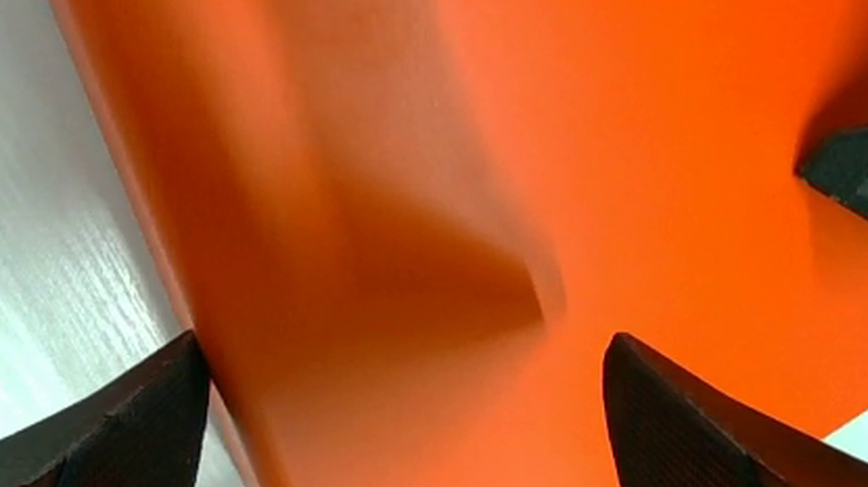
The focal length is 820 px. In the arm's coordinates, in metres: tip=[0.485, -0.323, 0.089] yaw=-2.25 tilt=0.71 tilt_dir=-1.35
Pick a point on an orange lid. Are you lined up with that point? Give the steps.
Orange lid: at (469, 40)
Where the gripper would land if lowered straight down: (408, 353)
Offset right in the picture ≈ 0.008 m
Offset up in the picture ≈ 0.055 m
Picture right, in the arm's axes = (cos(yaw), sin(yaw)) = (cos(-2.25), sin(-2.25)) = (-0.628, -0.778)
Picture up, in the arm's axes = (-sin(yaw), cos(yaw)) = (0.778, -0.628)
Move = offset right × picture right + offset up × picture up = 0.008 × (-0.628, -0.778) + 0.055 × (0.778, -0.628) = (0.038, -0.041) m
Goal = tip + move = (0.485, -0.323) + (0.038, -0.041) = (0.523, -0.364) m
Distance to move = √(0.038² + (-0.041)²) = 0.056 m
Lined up (within 0.02 m)? 0.056 ≥ 0.02, so no
